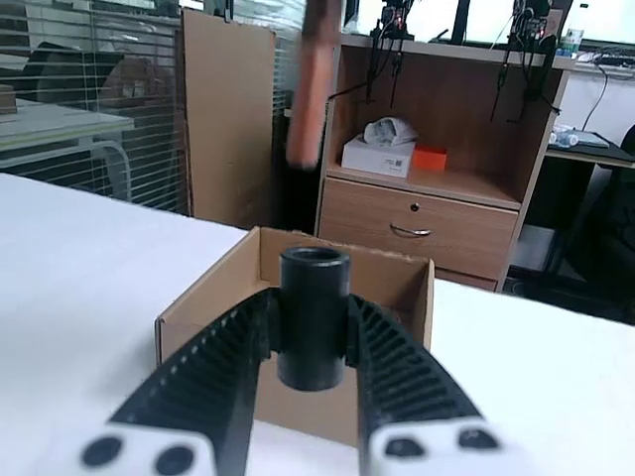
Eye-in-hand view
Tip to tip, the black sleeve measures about 1.5 inches.
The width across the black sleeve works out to 0.7 inches.
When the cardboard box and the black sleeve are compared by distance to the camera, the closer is the black sleeve.
